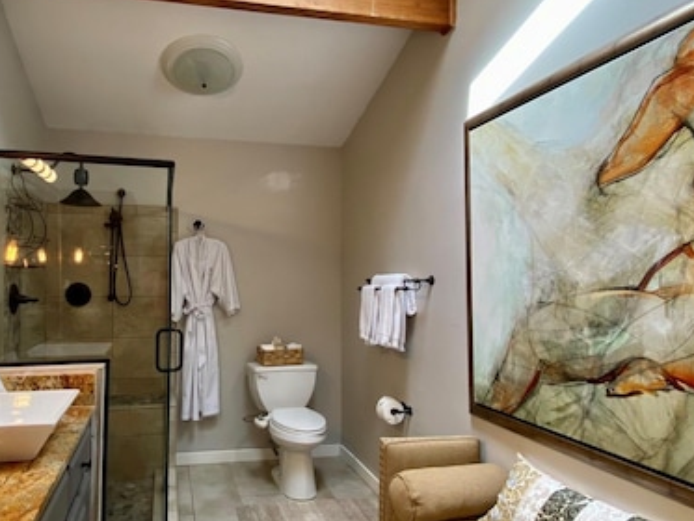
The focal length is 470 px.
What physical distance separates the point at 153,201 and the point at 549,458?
7.61 feet

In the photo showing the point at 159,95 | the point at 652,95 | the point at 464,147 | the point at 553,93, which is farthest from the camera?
the point at 159,95

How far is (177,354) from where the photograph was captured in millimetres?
3033

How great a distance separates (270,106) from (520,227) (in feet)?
6.41

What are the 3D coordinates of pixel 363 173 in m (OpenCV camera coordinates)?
(0.08, -0.61, 3.41)

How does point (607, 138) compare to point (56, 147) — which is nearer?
point (607, 138)

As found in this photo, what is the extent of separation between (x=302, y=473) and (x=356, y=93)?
2.52 m

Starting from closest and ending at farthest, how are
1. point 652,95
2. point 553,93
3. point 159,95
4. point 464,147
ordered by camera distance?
point 652,95, point 553,93, point 464,147, point 159,95

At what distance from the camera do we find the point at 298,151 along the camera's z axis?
367cm

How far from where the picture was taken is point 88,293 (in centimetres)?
269

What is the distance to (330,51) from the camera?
2.89 m

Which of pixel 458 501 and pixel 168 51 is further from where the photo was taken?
pixel 168 51

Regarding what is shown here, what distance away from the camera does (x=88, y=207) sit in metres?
2.64

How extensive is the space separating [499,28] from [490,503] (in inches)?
76.6

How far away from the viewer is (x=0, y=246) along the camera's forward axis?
2109mm

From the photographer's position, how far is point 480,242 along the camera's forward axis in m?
2.19

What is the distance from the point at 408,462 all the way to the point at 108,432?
139cm

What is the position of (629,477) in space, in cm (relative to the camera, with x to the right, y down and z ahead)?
(81, 65, 157)

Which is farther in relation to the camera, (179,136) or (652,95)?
(179,136)

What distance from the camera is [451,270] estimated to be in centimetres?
244

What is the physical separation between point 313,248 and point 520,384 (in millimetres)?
2067

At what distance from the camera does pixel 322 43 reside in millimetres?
2830

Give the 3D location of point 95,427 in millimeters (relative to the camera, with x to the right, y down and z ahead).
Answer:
(-1071, 709, 1797)
